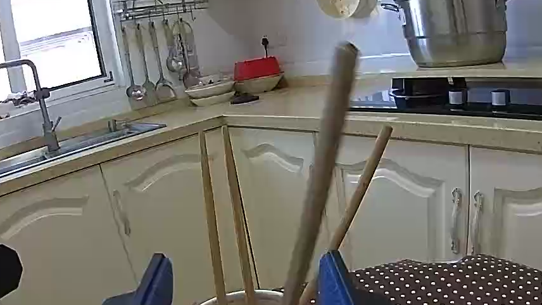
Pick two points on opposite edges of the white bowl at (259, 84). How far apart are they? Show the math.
Real size ≈ 18.8 cm
Opposite edges: (238, 89), (280, 81)
Size in the image = √((280 - 238)² + (89 - 81)²) = 43 px
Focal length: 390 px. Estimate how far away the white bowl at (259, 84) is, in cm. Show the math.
Depth = focal length · real size / size in the image = 390 · 18.8 / 43 = 170.5 cm
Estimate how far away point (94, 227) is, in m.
1.035
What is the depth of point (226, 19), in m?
1.782
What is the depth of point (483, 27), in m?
0.681
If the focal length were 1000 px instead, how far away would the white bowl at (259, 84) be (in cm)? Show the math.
Depth = focal length · real size / size in the image = 1000 · 18.8 / 43 = 437.2 cm
